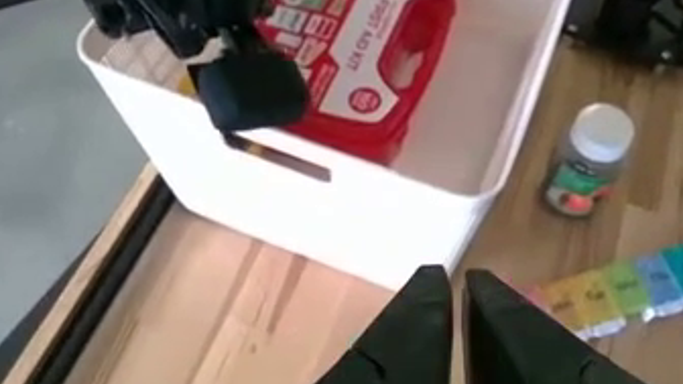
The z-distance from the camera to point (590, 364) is 7 cm.
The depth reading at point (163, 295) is 59 cm.
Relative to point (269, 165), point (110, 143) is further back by 122 cm.
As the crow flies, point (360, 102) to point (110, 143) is 125 cm.
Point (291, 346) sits 56 cm from the camera.
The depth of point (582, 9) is 75 cm.
